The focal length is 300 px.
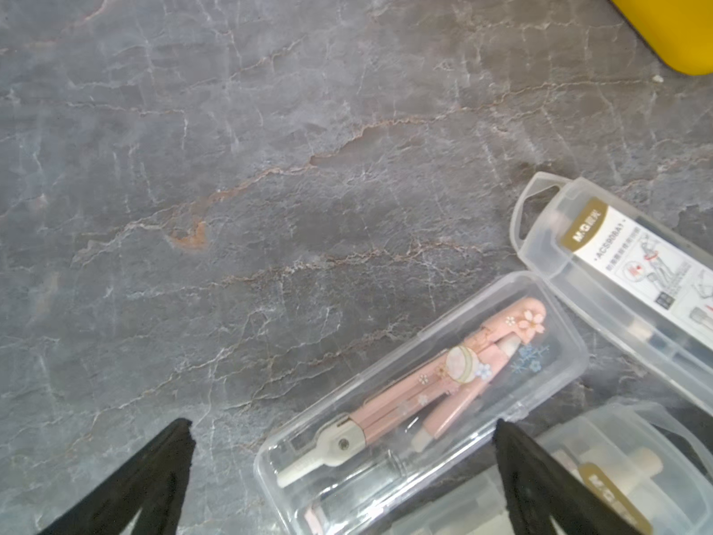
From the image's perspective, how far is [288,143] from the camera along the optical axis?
145mm

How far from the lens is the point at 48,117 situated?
0.475ft

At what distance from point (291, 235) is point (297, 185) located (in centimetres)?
2.3

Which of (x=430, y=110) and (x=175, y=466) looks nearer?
(x=175, y=466)

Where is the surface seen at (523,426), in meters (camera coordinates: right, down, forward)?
(0.072, 0.064, 0.134)

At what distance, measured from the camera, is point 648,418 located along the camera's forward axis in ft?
0.438

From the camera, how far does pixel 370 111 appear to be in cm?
14.7

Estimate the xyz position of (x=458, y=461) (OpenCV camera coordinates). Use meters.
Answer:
(0.044, 0.078, 0.131)

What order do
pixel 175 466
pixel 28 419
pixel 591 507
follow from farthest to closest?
pixel 28 419, pixel 175 466, pixel 591 507

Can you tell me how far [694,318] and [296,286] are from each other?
0.152m

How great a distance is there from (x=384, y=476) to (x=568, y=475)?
0.262 feet

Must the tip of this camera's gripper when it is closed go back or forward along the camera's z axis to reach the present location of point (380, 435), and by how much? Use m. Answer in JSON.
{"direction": "forward", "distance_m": 0.037}

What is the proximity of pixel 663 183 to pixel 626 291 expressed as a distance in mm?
66

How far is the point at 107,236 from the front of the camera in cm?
14.0

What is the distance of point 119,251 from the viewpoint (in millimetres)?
139

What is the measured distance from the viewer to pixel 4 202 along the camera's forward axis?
0.461ft

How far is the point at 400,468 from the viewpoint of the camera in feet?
0.430

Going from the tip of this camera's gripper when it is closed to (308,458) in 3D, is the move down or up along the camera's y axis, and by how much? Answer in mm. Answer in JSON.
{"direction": "down", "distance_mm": 29}

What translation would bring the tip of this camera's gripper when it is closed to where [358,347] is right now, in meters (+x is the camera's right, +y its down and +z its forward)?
(0.005, -0.016, 0.040)

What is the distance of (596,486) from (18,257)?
0.262m

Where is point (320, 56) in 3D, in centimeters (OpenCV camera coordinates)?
(-1.9, -10.0, 14.9)

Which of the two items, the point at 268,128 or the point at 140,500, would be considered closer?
the point at 140,500

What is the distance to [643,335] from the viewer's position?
0.389 ft

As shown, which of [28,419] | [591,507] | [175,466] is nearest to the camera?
[591,507]

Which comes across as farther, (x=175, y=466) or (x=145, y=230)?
(x=145, y=230)

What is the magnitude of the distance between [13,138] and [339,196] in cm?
16.9

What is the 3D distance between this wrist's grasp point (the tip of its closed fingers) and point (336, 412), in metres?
0.039
